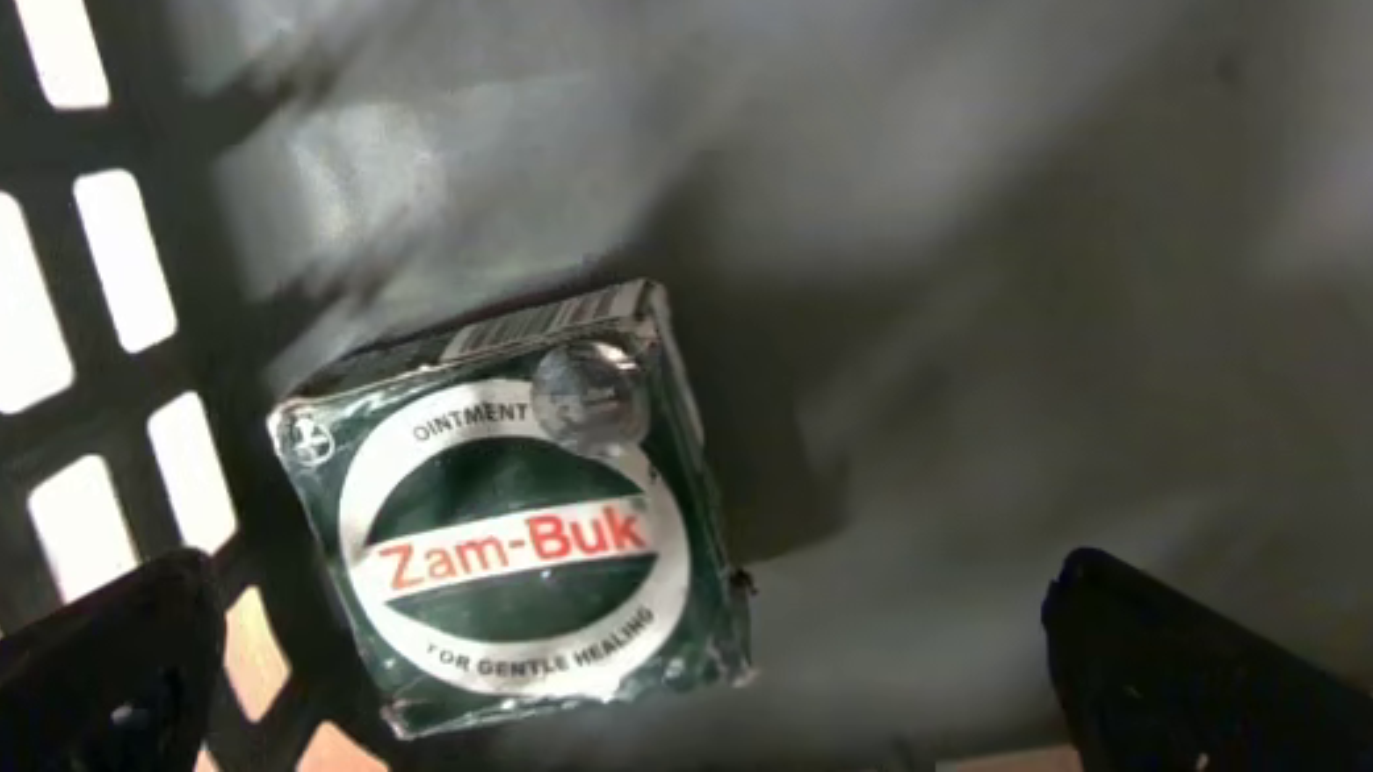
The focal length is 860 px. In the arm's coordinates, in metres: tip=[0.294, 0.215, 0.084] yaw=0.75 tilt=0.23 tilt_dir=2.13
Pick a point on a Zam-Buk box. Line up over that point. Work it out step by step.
Zam-Buk box: at (517, 520)
Where the gripper would land: (609, 469)
Gap right in the picture ≈ -0.015 m
Gap up in the picture ≈ -0.010 m
Picture right, in the arm's axes = (cos(yaw), sin(yaw)) = (cos(0.75), sin(0.75)) = (0.732, 0.682)
Picture up, in the arm's axes = (-sin(yaw), cos(yaw)) = (-0.682, 0.732)
Move = gap right * picture right + gap up * picture up = -0.015 * (0.732, 0.682) + (-0.010) * (-0.682, 0.732) = (-0.004, -0.018) m
Goal = tip + move = (0.294, 0.215) + (-0.004, -0.018) = (0.290, 0.197) m
Distance to move = sqrt((-0.004)^2 + (-0.018)^2) = 0.018 m
Already lined up (within 0.02 m)? 0.018 < 0.02, so yes
